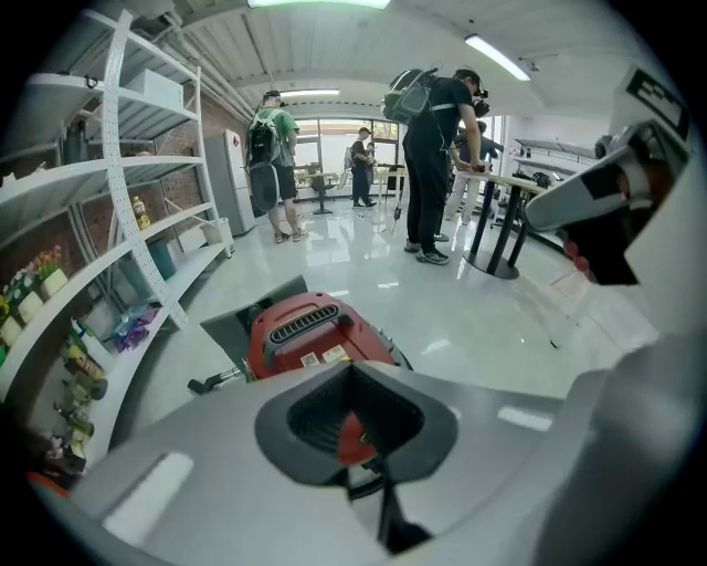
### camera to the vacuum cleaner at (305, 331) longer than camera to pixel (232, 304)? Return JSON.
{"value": false}

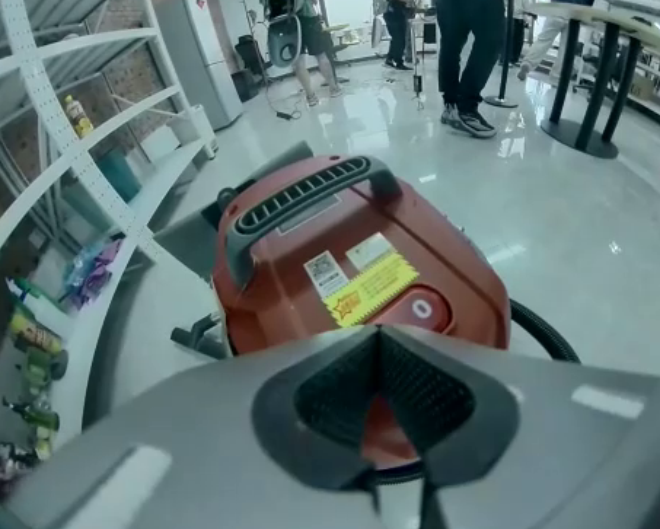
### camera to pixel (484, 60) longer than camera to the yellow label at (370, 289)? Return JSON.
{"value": true}

